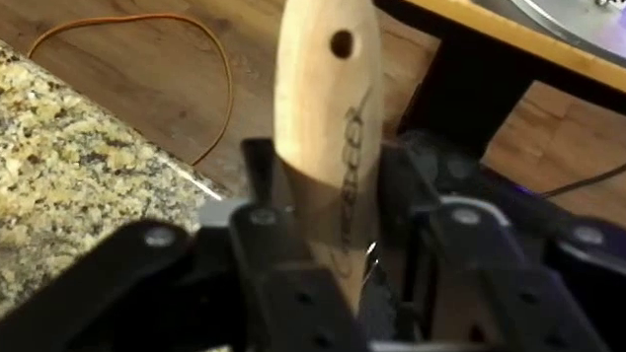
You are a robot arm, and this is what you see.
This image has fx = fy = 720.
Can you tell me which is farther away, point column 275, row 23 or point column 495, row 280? That's point column 275, row 23.
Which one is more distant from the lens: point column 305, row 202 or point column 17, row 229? My answer is point column 17, row 229.
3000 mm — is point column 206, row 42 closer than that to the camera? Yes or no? Yes.
